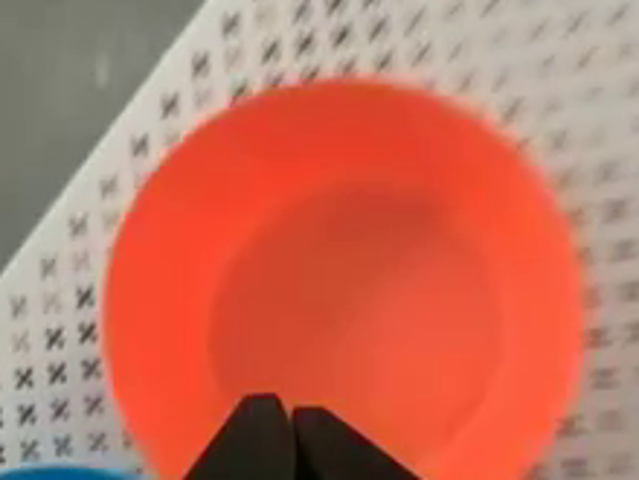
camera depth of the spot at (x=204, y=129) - 244 mm
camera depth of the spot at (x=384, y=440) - 263 mm
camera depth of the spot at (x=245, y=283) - 268 mm
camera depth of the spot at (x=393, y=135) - 256 mm
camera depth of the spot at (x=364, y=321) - 268 mm
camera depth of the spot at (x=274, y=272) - 269 mm
